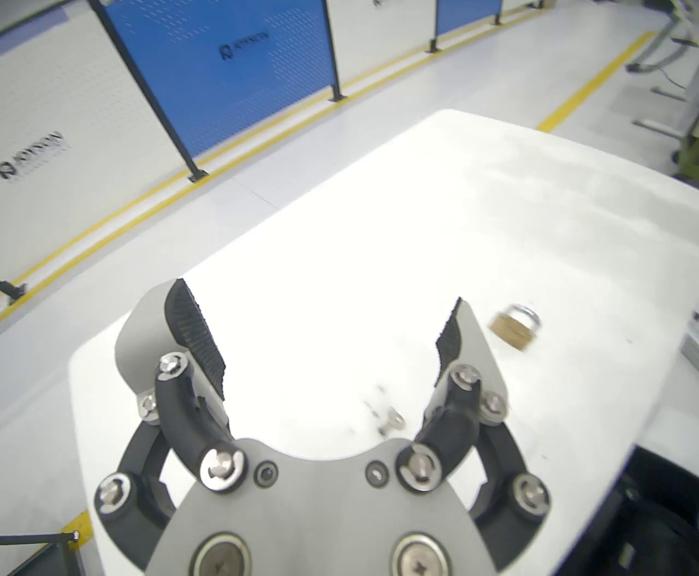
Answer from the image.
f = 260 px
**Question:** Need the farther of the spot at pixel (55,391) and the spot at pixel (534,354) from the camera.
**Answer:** spot at pixel (55,391)

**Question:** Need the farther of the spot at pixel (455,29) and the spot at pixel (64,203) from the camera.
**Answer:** spot at pixel (455,29)

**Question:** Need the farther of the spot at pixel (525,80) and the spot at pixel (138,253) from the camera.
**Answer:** spot at pixel (525,80)

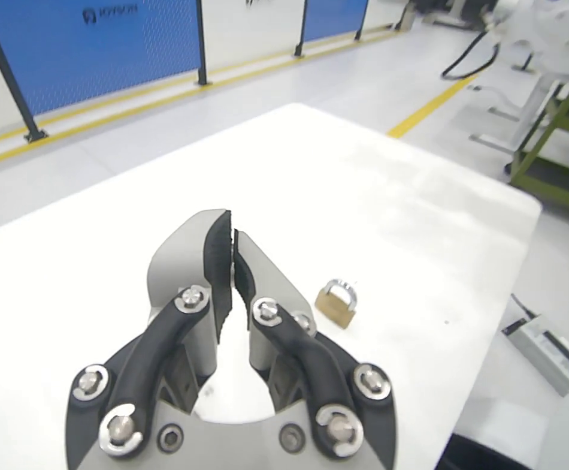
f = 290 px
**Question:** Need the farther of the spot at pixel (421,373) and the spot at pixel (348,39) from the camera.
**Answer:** spot at pixel (348,39)

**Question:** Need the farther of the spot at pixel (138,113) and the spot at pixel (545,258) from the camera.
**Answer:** spot at pixel (138,113)

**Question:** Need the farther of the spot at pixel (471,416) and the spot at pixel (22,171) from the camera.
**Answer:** spot at pixel (22,171)

